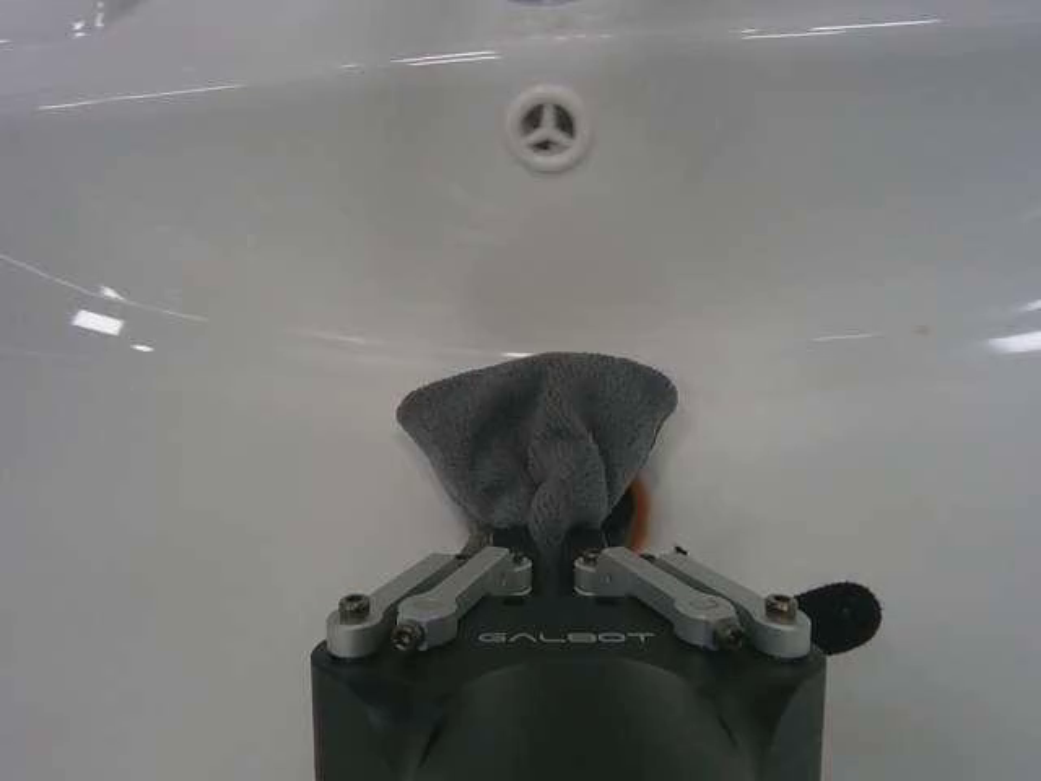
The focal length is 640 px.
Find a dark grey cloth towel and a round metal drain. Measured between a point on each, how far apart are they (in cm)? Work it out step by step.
Dark grey cloth towel: pixel (537, 440), depth ~ 19.2 cm
Round metal drain: pixel (547, 122), depth ~ 21.2 cm
Difference in the image plane ~ 10.5 cm
Depth difference = 21.2 - 19.2 = 2.0 cm
Straight-line distance = sqrt(difference in the image plane**2 + depth difference**2) = sqrt(10.5**2 + 2.0**2) = 10.7 cm
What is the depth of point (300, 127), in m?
0.223
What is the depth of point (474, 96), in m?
0.212
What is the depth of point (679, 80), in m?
0.201
